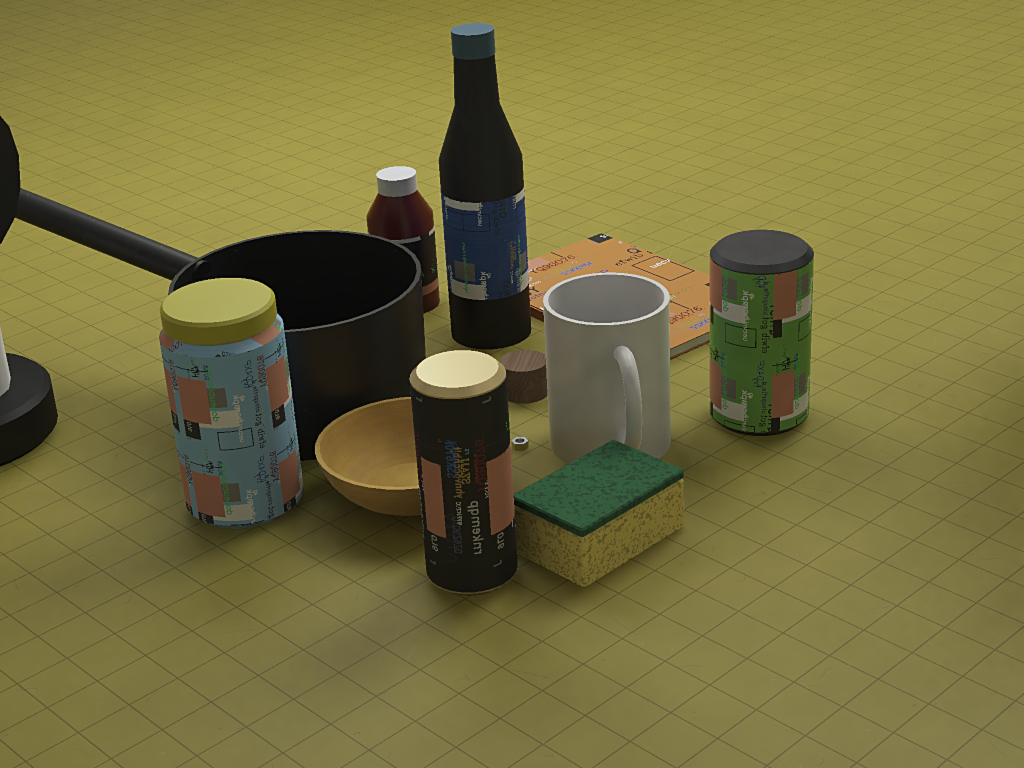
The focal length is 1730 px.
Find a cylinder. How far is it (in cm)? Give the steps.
Pixel: (525, 376)
Edges: (522, 350), (524, 403)
Size in pixels = √((524 − 522)² + (403 − 350)²) = 53 px
Real size ≈ 3.9 cm
Distance from the camera = focal length × real size / size in pixels = 1730 × 3.9 / 53 = 127.3 cm
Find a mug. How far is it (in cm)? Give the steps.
Pixel: (608, 364)
Edges: (546, 370), (669, 364)
Size in pixels = √((669 − 546)² + (370 − 364)²) = 123 px
Real size ≈ 7.8 cm
Distance from the camera = focal length × real size / size in pixels = 1730 × 7.8 / 123 = 109.7 cm
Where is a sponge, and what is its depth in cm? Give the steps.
Pixel: (598, 512)
Edges: (522, 555), (679, 468)
Size in pixels = √((679 − 522)² + (555 − 468)²) = 179 px
Real size ≈ 10.6 cm
Distance from the camera = focal length × real size / size in pixels = 1730 × 10.6 / 179 = 102.4 cm
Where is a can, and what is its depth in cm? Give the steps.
Pixel: (760, 331)
Edges: (761, 230), (761, 435)
Size in pixels = 435 − 230 = 205 px
Real size ≈ 13.3 cm
Distance from the camera = focal length × real size / size in pixels = 1730 × 13.3 / 205 = 112.2 cm
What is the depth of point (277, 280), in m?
1.253
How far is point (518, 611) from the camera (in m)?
0.973
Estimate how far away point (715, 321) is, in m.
1.117
